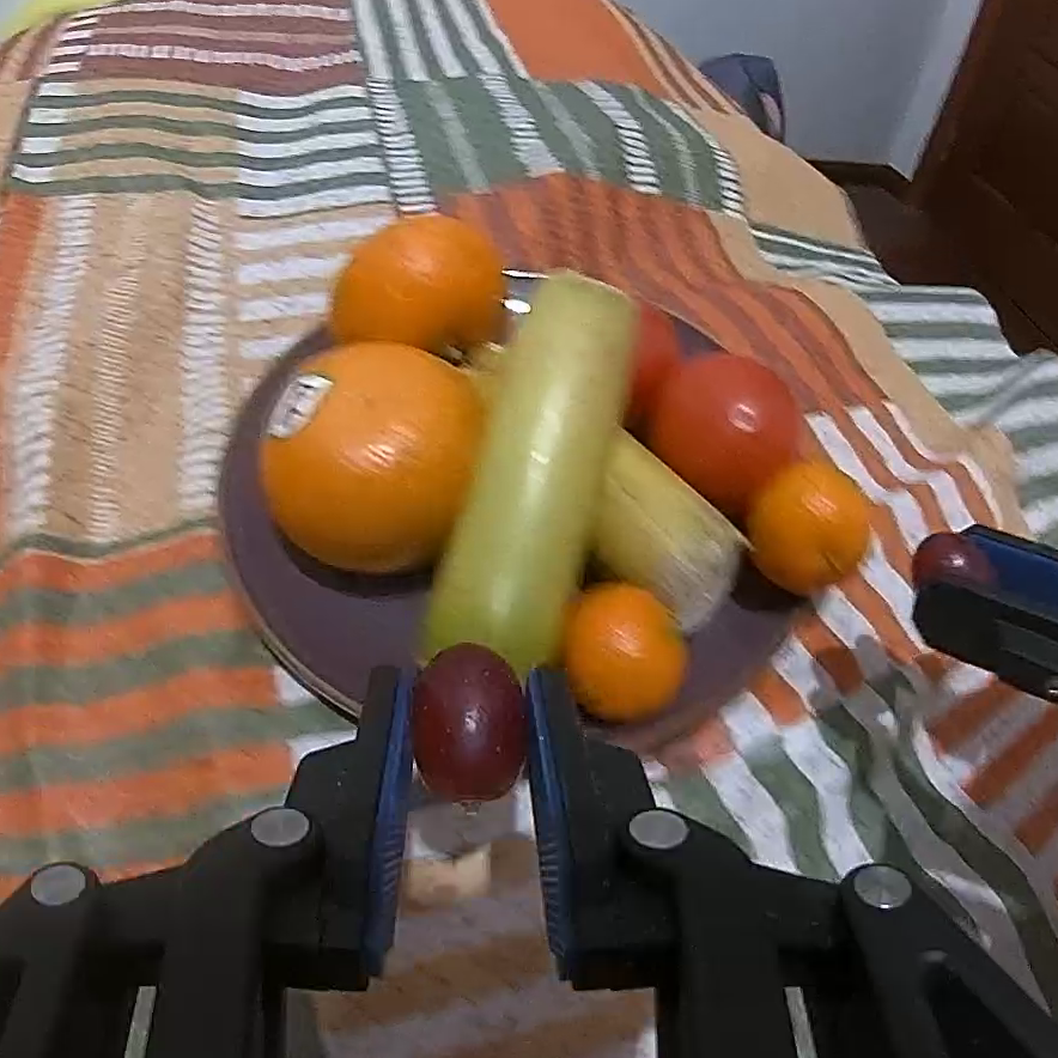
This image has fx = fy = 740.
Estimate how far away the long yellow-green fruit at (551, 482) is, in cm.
18.4
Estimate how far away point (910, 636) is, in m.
0.204
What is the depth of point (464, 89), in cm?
39.7
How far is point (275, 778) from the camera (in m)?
0.172
